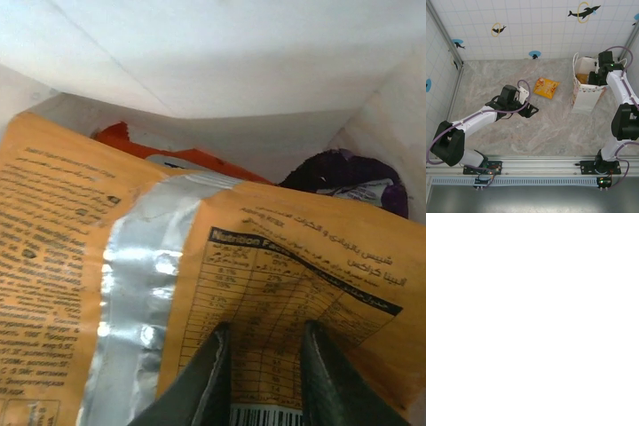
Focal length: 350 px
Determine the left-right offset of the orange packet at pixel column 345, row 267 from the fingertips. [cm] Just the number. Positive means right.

1.8

